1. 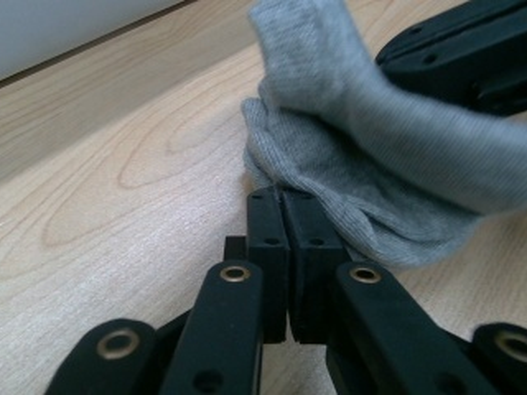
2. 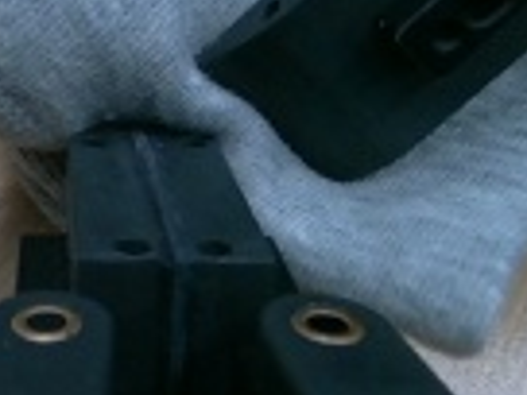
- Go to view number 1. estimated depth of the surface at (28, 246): 10.7 centimeters
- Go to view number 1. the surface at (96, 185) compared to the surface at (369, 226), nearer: The surface at (369, 226)
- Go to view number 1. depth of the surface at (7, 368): 8.9 centimeters
